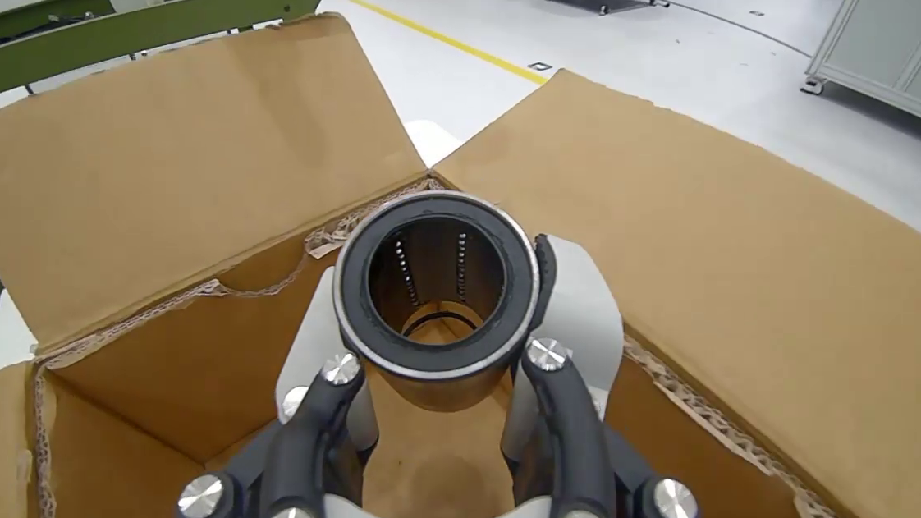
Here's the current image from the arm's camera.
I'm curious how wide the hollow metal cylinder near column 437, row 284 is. 1.9 inches
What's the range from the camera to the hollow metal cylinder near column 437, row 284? 4.8 inches
